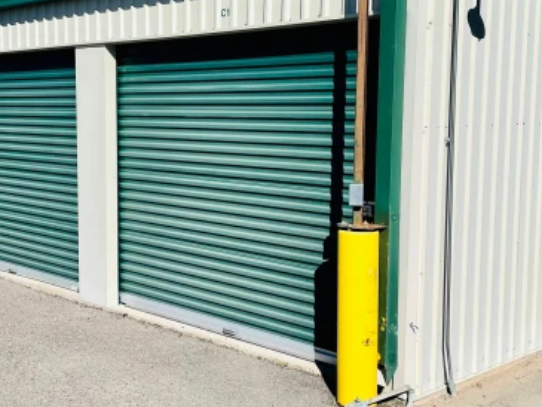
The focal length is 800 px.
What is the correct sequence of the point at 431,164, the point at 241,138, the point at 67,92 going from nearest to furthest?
the point at 431,164 → the point at 241,138 → the point at 67,92

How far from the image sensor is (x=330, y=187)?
686 centimetres

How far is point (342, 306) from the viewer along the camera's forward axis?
5912mm

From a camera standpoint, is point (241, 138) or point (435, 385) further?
point (241, 138)

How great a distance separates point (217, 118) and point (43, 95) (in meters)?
3.13

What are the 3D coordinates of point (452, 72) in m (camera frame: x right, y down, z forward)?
(1.33, -0.98, 6.09)

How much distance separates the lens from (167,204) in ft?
27.5

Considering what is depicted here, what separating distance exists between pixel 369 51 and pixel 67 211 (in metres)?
4.86

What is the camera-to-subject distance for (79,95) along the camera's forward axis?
8953 mm

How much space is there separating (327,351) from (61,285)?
4.21 m

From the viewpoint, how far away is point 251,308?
7.63 meters

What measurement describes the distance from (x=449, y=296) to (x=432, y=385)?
0.70 m

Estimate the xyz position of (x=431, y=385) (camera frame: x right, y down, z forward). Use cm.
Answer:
(121, 139, 632)

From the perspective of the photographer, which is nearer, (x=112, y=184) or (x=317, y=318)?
(x=317, y=318)

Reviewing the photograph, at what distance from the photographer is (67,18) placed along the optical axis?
8.98 metres

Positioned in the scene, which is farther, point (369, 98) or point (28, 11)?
point (28, 11)

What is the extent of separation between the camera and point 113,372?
6783 millimetres

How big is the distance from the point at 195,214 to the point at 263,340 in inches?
57.9

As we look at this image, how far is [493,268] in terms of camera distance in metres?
6.81

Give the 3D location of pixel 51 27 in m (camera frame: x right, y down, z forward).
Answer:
(-2.62, -2.11, 9.24)

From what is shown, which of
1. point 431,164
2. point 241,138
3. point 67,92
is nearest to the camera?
point 431,164

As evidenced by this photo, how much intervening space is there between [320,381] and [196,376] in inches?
40.5

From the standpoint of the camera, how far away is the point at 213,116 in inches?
305
